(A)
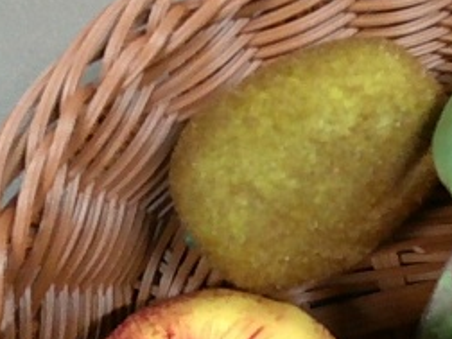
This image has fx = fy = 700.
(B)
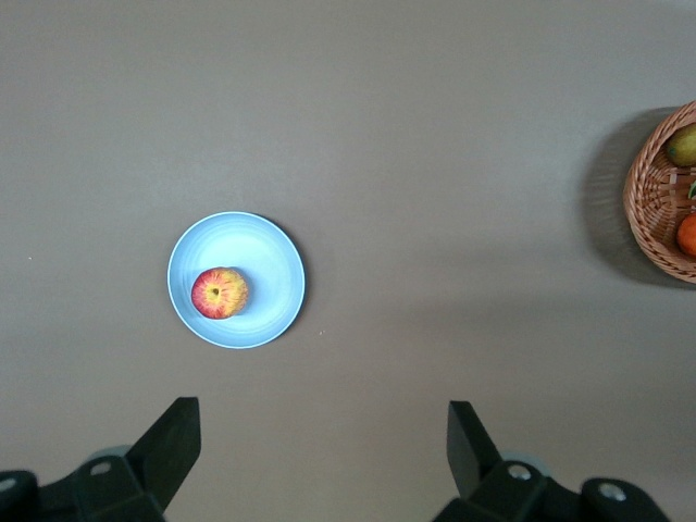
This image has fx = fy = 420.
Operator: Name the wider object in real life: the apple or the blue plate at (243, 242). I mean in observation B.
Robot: The blue plate.
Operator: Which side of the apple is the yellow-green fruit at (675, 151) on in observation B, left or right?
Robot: Right.
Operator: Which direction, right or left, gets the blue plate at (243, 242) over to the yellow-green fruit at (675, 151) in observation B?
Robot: Right.
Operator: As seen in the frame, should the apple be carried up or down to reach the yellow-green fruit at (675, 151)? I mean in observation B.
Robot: Up.
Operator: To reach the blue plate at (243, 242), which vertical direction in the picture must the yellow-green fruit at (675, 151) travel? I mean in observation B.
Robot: Down.
